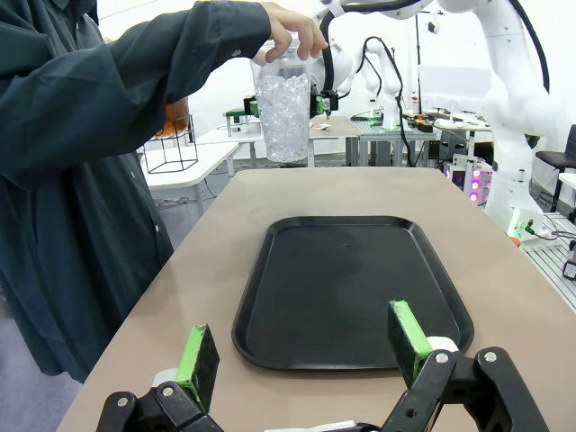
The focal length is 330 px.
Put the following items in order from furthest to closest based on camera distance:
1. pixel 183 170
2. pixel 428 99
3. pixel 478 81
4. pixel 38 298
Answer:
pixel 428 99 → pixel 478 81 → pixel 183 170 → pixel 38 298

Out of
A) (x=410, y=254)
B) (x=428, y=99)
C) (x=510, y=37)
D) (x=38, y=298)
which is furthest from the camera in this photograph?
(x=428, y=99)

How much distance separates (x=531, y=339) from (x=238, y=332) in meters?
0.34

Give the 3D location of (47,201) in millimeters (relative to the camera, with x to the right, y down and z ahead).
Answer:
(-304, -25, 331)

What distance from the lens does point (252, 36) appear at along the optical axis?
32.1 centimetres

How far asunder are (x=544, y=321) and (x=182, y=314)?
0.46 meters

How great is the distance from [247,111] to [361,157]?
99.5cm

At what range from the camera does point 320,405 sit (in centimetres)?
25.9

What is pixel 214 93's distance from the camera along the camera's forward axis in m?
3.60

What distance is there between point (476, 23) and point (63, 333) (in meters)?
4.17

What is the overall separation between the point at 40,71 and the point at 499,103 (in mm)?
899

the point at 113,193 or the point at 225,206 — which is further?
the point at 225,206

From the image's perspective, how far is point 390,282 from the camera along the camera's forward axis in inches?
16.50

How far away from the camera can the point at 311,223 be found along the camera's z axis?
1.935 feet

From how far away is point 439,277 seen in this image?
40.7 cm

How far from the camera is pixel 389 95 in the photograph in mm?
2250

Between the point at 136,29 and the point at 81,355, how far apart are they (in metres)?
0.45

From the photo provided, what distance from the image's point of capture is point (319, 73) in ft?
2.06

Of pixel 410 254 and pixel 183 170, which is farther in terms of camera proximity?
pixel 183 170

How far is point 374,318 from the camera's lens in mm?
359

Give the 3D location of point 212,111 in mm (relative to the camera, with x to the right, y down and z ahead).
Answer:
(-912, -1319, 3687)

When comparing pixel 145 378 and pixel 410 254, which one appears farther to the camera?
pixel 410 254

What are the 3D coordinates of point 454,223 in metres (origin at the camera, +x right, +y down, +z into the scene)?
(0.312, 0.004, 0.565)
